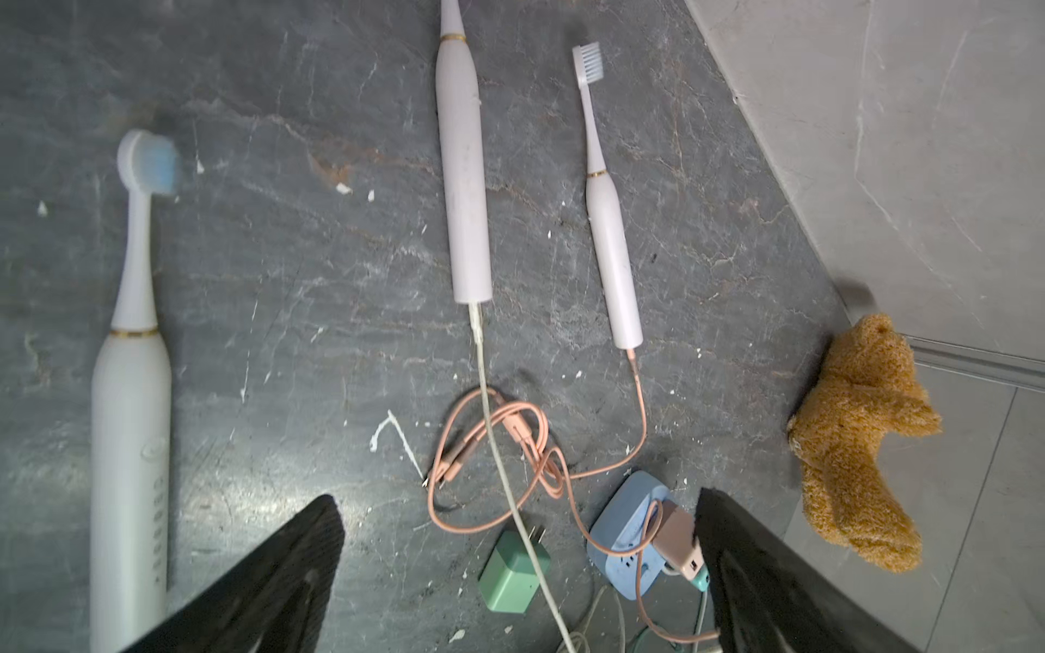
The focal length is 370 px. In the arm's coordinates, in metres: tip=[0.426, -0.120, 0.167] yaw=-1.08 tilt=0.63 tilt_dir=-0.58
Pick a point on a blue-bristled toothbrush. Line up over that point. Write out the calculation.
Blue-bristled toothbrush: at (130, 406)
Spot straight below the gripper: (384, 360)
Gap right in the picture ≈ -0.106 m
Gap up in the picture ≈ 0.003 m
Picture right, in the arm's axes = (cos(yaw), sin(yaw)) = (cos(-1.08), sin(-1.08)) = (0.471, -0.882)
Picture up, in the arm's axes = (-sin(yaw), cos(yaw)) = (0.882, 0.471)
Move = gap right × picture right + gap up × picture up = -0.106 × (0.471, -0.882) + 0.003 × (0.882, 0.471) = (-0.047, 0.095) m
Goal = tip + move = (0.426, -0.120) + (-0.047, 0.095) = (0.379, -0.025) m
Length of the move = √((-0.047)² + 0.095²) = 0.106 m
Lined up before the move (within 0.02 m)? 0.106 ≥ 0.02, so no
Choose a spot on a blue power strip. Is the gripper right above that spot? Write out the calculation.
Blue power strip: at (619, 543)
Spot straight below the gripper: (384, 360)
Gap right in the picture ≈ 0.187 m
Gap up in the picture ≈ -0.189 m
Picture right, in the arm's axes = (cos(yaw), sin(yaw)) = (cos(-1.08), sin(-1.08)) = (0.471, -0.882)
Picture up, in the arm's axes = (-sin(yaw), cos(yaw)) = (0.882, 0.471)
Move = gap right × picture right + gap up × picture up = 0.187 × (0.471, -0.882) + (-0.189) × (0.882, 0.471) = (-0.079, -0.254) m
Goal = tip + move = (0.426, -0.120) + (-0.079, -0.254) = (0.347, -0.374) m
Length of the move = √((-0.079)² + (-0.254)²) = 0.266 m
Lined up (within 0.02 m)? 0.266 ≥ 0.02, so no
